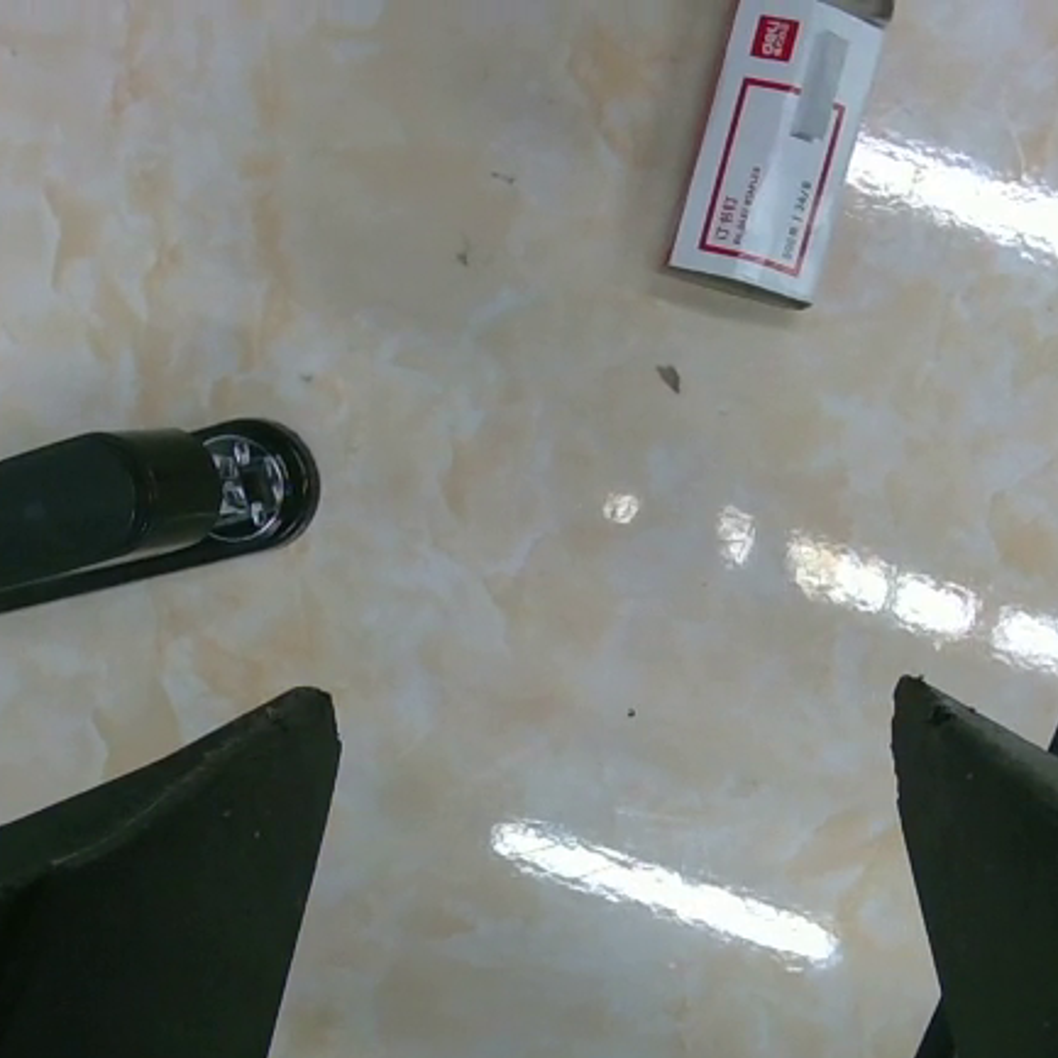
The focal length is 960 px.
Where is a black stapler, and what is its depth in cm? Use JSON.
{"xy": [96, 511], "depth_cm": 20.0}
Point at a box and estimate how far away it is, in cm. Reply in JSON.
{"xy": [761, 208], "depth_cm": 23.4}
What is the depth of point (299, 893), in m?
0.133
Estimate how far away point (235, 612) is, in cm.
27.2
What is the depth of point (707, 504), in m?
0.261
